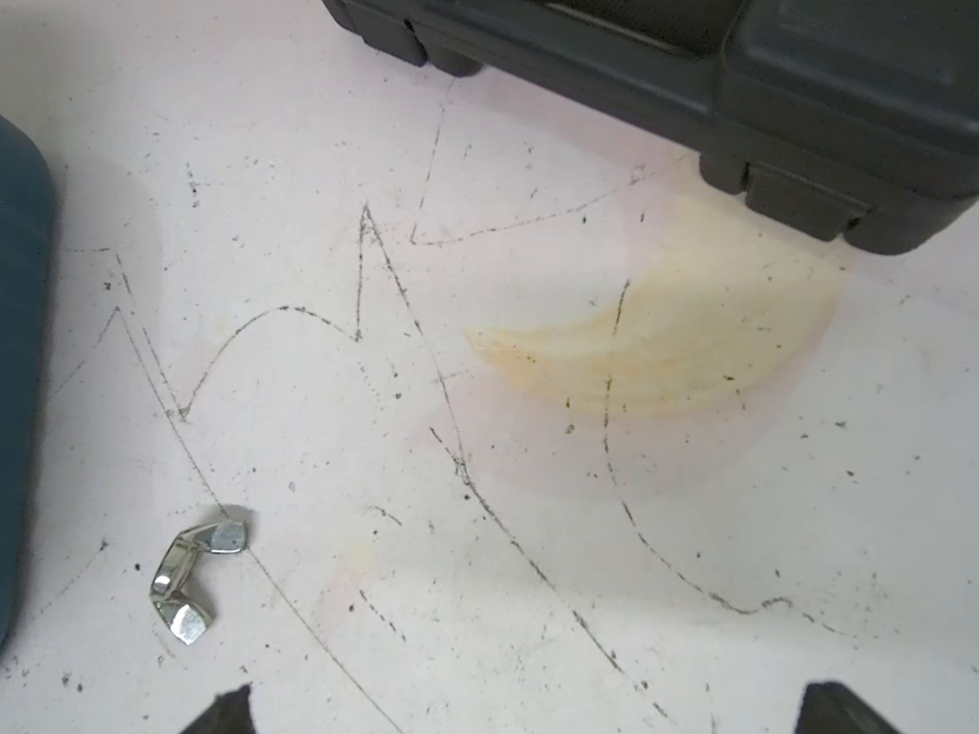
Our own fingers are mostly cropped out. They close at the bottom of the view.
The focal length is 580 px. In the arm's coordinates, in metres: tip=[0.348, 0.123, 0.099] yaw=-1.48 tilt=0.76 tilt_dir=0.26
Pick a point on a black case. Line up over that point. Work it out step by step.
Black case: pixel (836, 34)
Where the gripper would land: (571, 650)
Gap right in the image ≈ 0.068 m
Gap up in the image ≈ 0.132 m
Image right, in the arm's axes = (cos(yaw), sin(yaw)) = (cos(-1.48), sin(-1.48)) = (0.091, -0.996)
Image up, in the arm's axes = (-sin(yaw), cos(yaw)) = (0.996, 0.091)
Move = gap right * image right + gap up * image up = 0.068 * (0.091, -0.996) + 0.132 * (0.996, 0.091) = (0.138, -0.056) m
New position = tip + move = (0.348, 0.123) + (0.138, -0.056) = (0.486, 0.067) m
Length of the move = sqrt(0.138^2 + (-0.056)^2) = 0.149 m
Lined up already (within 0.02 m)? 0.149 >= 0.02, so no
